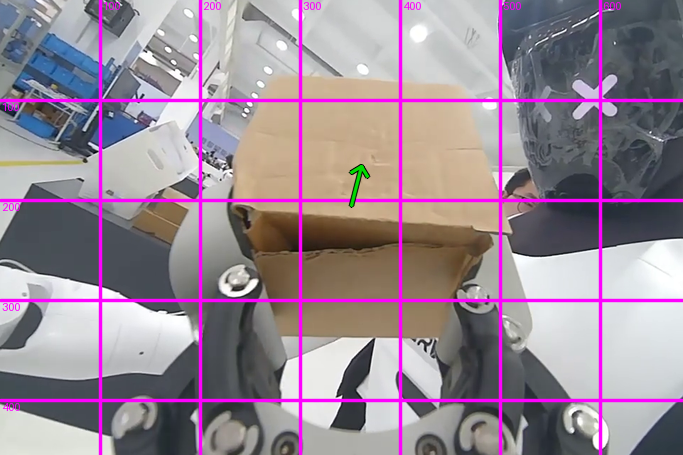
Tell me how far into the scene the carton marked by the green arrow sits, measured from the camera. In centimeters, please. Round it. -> 11cm
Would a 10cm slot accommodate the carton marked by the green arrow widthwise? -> yes
